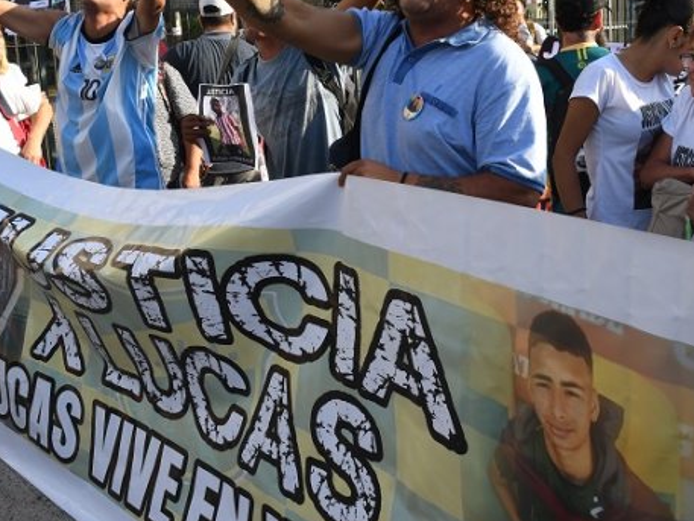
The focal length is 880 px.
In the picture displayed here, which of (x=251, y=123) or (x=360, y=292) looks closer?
(x=360, y=292)

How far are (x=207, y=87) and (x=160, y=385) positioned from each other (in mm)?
1630

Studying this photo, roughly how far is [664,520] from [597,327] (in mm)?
323

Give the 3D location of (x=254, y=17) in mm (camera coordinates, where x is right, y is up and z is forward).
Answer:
(-258, 677, 2419)

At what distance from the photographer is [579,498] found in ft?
5.08

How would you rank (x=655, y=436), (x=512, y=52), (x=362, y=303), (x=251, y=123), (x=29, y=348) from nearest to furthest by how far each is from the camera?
(x=655, y=436) → (x=362, y=303) → (x=512, y=52) → (x=29, y=348) → (x=251, y=123)

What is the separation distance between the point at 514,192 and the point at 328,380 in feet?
2.30

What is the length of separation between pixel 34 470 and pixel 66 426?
0.93 feet

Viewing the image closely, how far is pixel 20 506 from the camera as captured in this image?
10.8 feet

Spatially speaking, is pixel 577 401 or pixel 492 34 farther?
pixel 492 34

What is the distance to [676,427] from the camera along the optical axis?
4.56 ft

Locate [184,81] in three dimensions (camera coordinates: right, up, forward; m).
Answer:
(-0.86, 0.95, 4.61)

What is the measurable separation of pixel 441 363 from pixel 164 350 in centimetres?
99

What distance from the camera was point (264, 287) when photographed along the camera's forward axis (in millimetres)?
2130

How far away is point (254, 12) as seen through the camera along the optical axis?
2.41m

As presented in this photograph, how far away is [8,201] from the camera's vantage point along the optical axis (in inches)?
124

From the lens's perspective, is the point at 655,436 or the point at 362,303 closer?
the point at 655,436

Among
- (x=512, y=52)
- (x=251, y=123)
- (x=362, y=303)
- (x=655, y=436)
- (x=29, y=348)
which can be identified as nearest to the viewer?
(x=655, y=436)

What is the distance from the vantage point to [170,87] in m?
4.13

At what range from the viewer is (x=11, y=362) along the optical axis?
3.13 m

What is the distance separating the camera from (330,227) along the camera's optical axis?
2.01 meters

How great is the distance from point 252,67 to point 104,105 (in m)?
0.81

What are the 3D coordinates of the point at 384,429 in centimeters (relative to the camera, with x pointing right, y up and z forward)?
(8, -36, 190)
